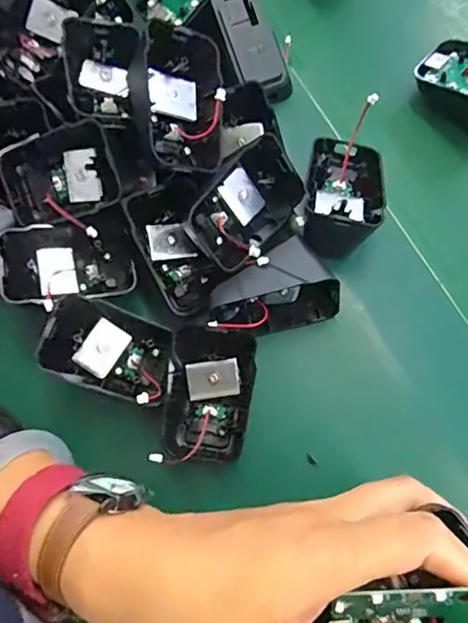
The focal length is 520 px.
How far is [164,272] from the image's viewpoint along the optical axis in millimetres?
305

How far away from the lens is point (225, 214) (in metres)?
0.286

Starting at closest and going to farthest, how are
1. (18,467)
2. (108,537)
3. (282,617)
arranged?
(282,617) → (108,537) → (18,467)

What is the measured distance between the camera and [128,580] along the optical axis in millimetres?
182

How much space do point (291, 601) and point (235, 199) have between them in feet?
0.654

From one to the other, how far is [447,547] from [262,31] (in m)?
0.305

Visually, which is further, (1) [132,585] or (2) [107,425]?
(2) [107,425]

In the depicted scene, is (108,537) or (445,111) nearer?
(108,537)

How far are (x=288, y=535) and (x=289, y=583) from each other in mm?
16

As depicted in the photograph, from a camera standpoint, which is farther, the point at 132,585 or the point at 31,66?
the point at 31,66

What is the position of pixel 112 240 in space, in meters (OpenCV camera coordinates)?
(-0.069, -0.041, 0.308)

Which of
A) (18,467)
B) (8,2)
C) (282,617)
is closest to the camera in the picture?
(282,617)

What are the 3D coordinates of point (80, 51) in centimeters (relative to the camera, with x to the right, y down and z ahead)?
(-8.5, -14.5, 30.5)

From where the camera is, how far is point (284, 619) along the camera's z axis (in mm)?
171

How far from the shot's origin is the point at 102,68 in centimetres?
31.2

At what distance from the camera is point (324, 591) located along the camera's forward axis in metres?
0.173

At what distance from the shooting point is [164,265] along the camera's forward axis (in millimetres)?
305

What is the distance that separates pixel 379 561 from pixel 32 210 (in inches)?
10.11

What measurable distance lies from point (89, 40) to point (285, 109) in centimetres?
12.7

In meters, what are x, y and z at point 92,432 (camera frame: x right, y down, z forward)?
(-0.087, 0.076, 0.325)

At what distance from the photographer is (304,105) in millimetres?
363

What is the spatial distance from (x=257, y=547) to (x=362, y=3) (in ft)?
5.725

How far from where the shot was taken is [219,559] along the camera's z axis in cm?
18.0
